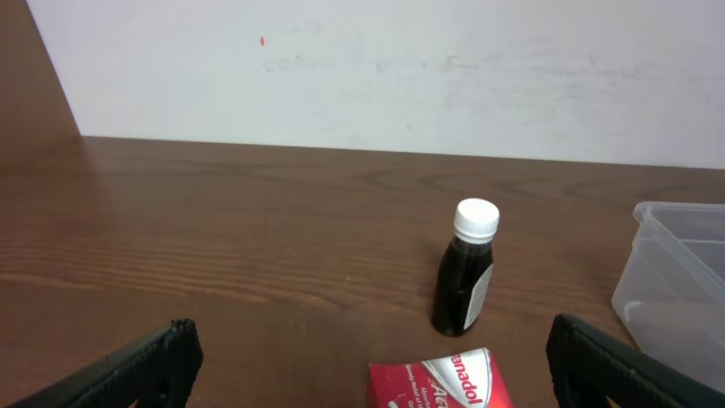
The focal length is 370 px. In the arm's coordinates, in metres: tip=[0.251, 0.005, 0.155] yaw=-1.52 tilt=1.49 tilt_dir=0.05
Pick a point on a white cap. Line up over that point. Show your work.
White cap: pixel (477, 213)
Spot straight below the gripper: below the image
Gap right in the image ≈ 0.081 m
Gap up in the image ≈ 0.152 m
Image right, in the arm's axes = (cos(yaw), sin(yaw)) = (cos(-1.52), sin(-1.52)) = (0.051, -0.999)
Image up, in the arm's axes = (-sin(yaw), cos(yaw)) = (0.999, 0.051)
Move = gap right × image right + gap up × image up = 0.081 × (0.051, -0.999) + 0.152 × (0.999, 0.051) = (0.156, -0.073) m
Target = tip + move = (0.251, 0.005) + (0.156, -0.073) = (0.407, -0.068) m
Length of the move = √(0.156² + (-0.073)²) = 0.172 m
Lined up before the move (within 0.02 m)? 0.172 ≥ 0.02, so no
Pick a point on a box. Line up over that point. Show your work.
Box: pixel (668, 300)
Spot straight below the gripper: below the image
Gap right in the image ≈ 0.212 m
Gap up in the image ≈ 0.115 m
Image right, in the arm's axes = (cos(yaw), sin(yaw)) = (cos(-1.52), sin(-1.52)) = (0.051, -0.999)
Image up, in the arm's axes = (-sin(yaw), cos(yaw)) = (0.999, 0.051)
Move = gap right × image right + gap up × image up = 0.212 × (0.051, -0.999) + 0.115 × (0.999, 0.051) = (0.126, -0.206) m
Target = tip + move = (0.251, 0.005) + (0.126, -0.206) = (0.377, -0.201) m
Length of the move = √(0.126² + (-0.206)²) = 0.241 m
Lined up before the move (within 0.02 m)? 0.241 ≥ 0.02, so no
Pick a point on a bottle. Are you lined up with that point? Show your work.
Bottle: pixel (467, 264)
Spot straight below the gripper: below the image
Gap right in the image ≈ 0.079 m
Gap up in the image ≈ 0.143 m
Image right, in the arm's axes = (cos(yaw), sin(yaw)) = (cos(-1.52), sin(-1.52)) = (0.051, -0.999)
Image up, in the arm's axes = (-sin(yaw), cos(yaw)) = (0.999, 0.051)
Move = gap right × image right + gap up × image up = 0.079 × (0.051, -0.999) + 0.143 × (0.999, 0.051) = (0.147, -0.072) m
Target = tip + move = (0.251, 0.005) + (0.147, -0.072) = (0.398, -0.067) m
Length of the move = √(0.147² + (-0.072)²) = 0.164 m
Lined up (within 0.02 m)? 0.164 ≥ 0.02, so no
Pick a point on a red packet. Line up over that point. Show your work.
Red packet: pixel (451, 381)
Spot straight below the gripper: below the image
Gap right in the image ≈ 0.061 m
Gap up in the image ≈ 0.076 m
Image right, in the arm's axes = (cos(yaw), sin(yaw)) = (cos(-1.52), sin(-1.52)) = (0.051, -0.999)
Image up, in the arm's axes = (-sin(yaw), cos(yaw)) = (0.999, 0.051)
Move = gap right × image right + gap up × image up = 0.061 × (0.051, -0.999) + 0.076 × (0.999, 0.051) = (0.079, -0.057) m
Target = tip + move = (0.251, 0.005) + (0.079, -0.057) = (0.330, -0.052) m
Length of the move = √(0.079² + (-0.057)²) = 0.097 m
Lined up before the move (within 0.02 m)? 0.097 ≥ 0.02, so no
